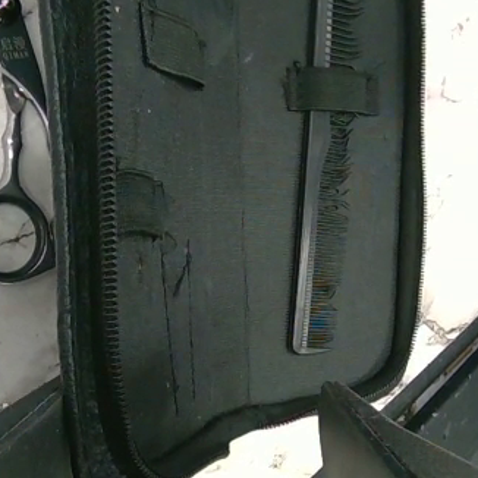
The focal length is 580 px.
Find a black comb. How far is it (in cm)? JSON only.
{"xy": [327, 166], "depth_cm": 22.5}
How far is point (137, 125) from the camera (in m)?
0.162
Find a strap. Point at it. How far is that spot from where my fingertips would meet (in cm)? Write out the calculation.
Where the fingertips would meet: at (197, 396), depth ≈ 14.9 cm
Strap: at (346, 90), depth ≈ 22.5 cm
Ahead = object depth - fingertip depth = 22.5 - 14.9 = 7.6 cm
Right of the fingertips ≈ 5.5 cm
Down from the fingertips ≈ -11.1 cm
Distance = sqrt(ahead^2 + right^2 + down^2) = sqrt(7.6^2 + 5.5^2 + (-11.1)^2) = 14.5 cm
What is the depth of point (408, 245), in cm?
24.9
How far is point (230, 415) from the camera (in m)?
0.211
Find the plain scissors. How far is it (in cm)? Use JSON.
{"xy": [2, 9], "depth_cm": 15.8}
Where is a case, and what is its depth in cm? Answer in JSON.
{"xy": [197, 78], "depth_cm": 18.4}
